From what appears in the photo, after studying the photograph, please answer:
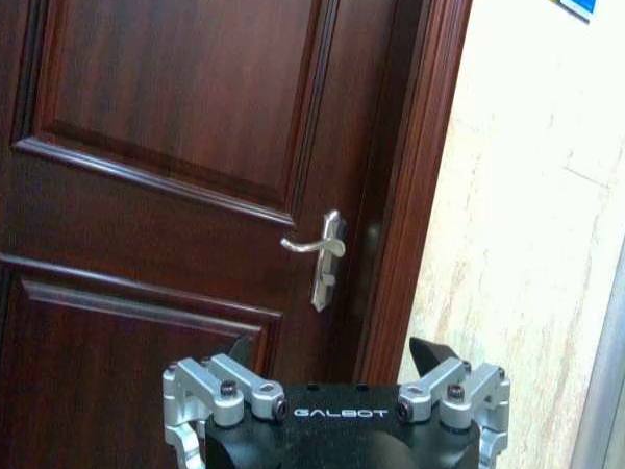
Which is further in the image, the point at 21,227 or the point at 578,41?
the point at 578,41

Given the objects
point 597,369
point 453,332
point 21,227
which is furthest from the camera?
point 597,369

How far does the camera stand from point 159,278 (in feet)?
2.03

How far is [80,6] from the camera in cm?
53.9

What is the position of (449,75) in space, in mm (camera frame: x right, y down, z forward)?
(238, -208, 587)

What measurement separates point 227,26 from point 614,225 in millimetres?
887

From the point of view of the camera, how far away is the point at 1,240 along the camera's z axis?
0.55 m

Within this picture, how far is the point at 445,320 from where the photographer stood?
66.3 cm

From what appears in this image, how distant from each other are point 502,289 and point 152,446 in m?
0.74

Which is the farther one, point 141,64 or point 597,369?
point 597,369

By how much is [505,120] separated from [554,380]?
45.9cm

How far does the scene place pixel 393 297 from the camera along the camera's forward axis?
0.60 meters

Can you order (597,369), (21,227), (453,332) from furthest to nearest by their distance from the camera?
(597,369) > (453,332) > (21,227)

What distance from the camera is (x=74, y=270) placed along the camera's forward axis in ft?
1.91

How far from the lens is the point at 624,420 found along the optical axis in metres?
0.76

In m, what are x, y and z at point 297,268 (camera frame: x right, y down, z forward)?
(-0.030, 0.050, 0.682)

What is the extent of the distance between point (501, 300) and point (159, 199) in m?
0.68

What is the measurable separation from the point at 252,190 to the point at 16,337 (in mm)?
439

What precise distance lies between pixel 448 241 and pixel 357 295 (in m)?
0.19

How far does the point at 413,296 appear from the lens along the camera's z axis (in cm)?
60.7

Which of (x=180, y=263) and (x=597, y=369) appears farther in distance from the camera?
(x=597, y=369)

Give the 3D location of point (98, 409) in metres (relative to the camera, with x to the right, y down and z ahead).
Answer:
(-0.393, 0.240, 0.622)

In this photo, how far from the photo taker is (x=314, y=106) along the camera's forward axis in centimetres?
65.2
